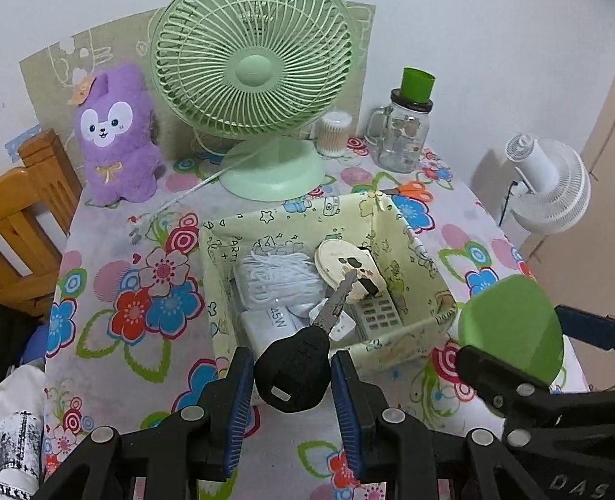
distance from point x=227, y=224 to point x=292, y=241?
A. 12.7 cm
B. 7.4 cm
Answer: B.
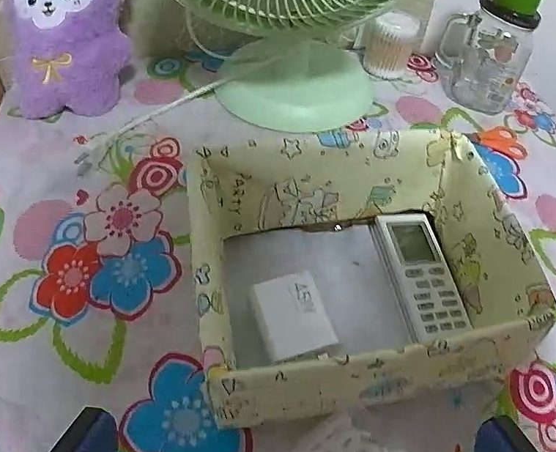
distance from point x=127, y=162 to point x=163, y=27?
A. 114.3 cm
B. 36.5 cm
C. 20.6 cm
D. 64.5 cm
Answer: C.
